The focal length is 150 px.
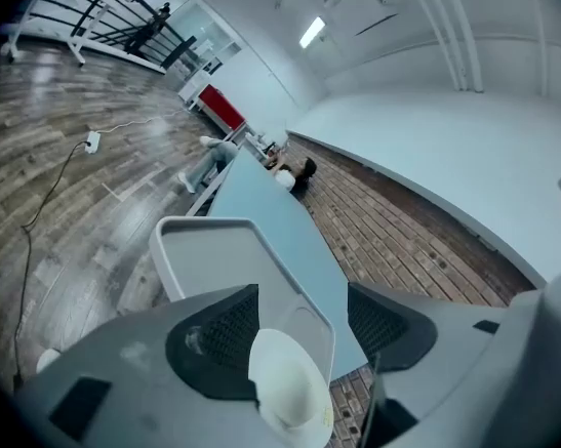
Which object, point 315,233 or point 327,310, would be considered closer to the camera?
point 327,310

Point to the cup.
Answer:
(292, 399)

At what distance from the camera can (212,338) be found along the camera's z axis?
56 millimetres

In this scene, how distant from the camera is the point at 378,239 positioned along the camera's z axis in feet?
2.730

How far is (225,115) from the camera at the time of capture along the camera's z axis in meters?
3.002

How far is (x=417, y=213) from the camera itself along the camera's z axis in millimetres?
716

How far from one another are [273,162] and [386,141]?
1083 mm

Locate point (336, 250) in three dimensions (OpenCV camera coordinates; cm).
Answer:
(37.9, 18.7, 100.6)

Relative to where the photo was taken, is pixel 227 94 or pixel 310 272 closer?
pixel 310 272

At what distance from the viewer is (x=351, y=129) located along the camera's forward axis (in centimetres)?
150.1

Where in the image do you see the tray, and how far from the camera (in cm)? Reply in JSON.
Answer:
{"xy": [207, 254], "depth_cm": 22.2}

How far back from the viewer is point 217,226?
10.90 inches

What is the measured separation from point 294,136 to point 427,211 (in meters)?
3.396

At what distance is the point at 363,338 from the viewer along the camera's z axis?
0.071 m

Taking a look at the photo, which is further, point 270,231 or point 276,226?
point 276,226

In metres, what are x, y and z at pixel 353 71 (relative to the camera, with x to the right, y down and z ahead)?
(1.358, -3.035, 2.017)

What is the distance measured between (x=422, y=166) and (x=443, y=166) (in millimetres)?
135

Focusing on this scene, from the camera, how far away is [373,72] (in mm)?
1642

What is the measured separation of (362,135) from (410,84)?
1316mm
